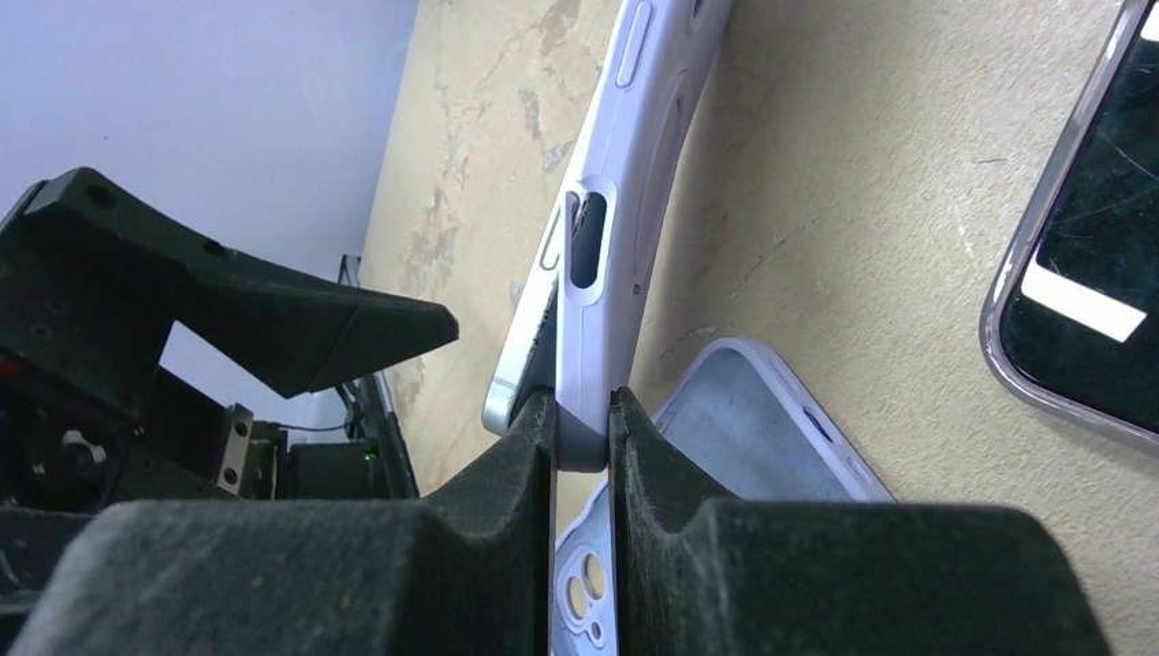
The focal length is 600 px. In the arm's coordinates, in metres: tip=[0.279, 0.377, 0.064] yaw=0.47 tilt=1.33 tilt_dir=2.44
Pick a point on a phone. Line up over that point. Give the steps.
Phone: at (1072, 301)
Going straight down, the gripper lands at: (584, 398)
Gap right in the image: about 0.090 m
Gap up in the image: about 0.011 m
Image right, in the arm's axes = (cos(yaw), sin(yaw)) = (cos(0.47), sin(0.47)) = (0.892, 0.453)
Image up, in the arm's axes = (-sin(yaw), cos(yaw)) = (-0.453, 0.892)
Move = gap right * image right + gap up * image up = 0.090 * (0.892, 0.453) + 0.011 * (-0.453, 0.892) = (0.075, 0.051) m
Goal = tip + move = (0.279, 0.377) + (0.075, 0.051) = (0.354, 0.428) m
Length of the move = sqrt(0.075^2 + 0.051^2) = 0.091 m
Lined up to begin with (within 0.02 m)? 0.091 >= 0.02, so no
